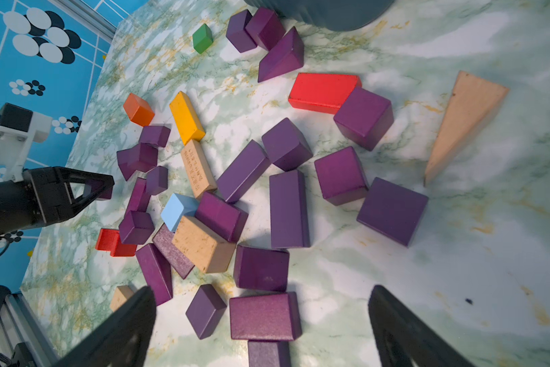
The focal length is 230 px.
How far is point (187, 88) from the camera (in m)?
0.351
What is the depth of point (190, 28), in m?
0.399
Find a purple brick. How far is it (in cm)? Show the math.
Pixel: (250, 163)
Edge pixels: (231, 163), (254, 183)
Apparent size = √((254 − 231)² + (183 − 163)²) = 30 px
Actual size ≈ 3.1 cm
Distance from the camera = focal length × actual size / apparent size = 230 × 3.1 / 30 = 23.8 cm
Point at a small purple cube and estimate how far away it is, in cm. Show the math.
Pixel: (206, 311)
Edge pixels: (190, 304), (219, 319)
Apparent size = √((219 − 190)² + (319 − 304)²) = 33 px
Actual size ≈ 3.0 cm
Distance from the camera = focal length × actual size / apparent size = 230 × 3.0 / 33 = 20.9 cm
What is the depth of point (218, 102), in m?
0.300
